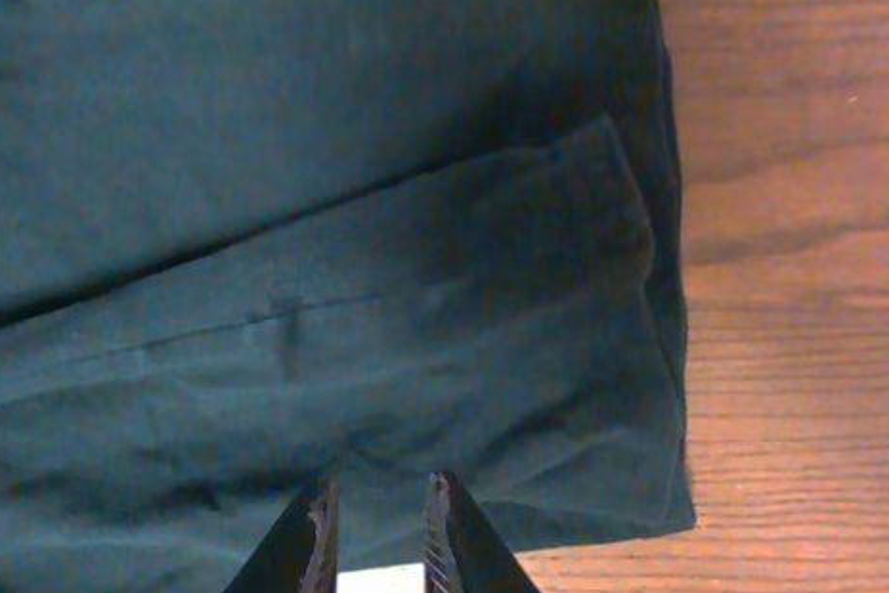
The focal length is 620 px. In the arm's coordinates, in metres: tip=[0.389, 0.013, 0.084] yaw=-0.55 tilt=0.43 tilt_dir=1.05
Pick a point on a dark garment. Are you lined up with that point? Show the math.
Dark garment: at (226, 209)
Going straight down, the gripper lands at: (385, 407)
Offset right in the image ≈ -0.049 m
Offset up in the image ≈ 0.060 m
Image right, in the arm's axes = (cos(yaw), sin(yaw)) = (cos(-0.55), sin(-0.55)) = (0.853, -0.523)
Image up, in the arm's axes = (-sin(yaw), cos(yaw)) = (0.523, 0.853)
Move = offset right × image right + offset up × image up = -0.049 × (0.853, -0.523) + 0.060 × (0.523, 0.853) = (-0.010, 0.077) m
New position = tip + move = (0.389, 0.013) + (-0.010, 0.077) = (0.379, 0.090) m
Length of the move = √((-0.010)² + 0.077²) = 0.078 m
Lined up (within 0.02 m)? 0.078 ≥ 0.02, so no
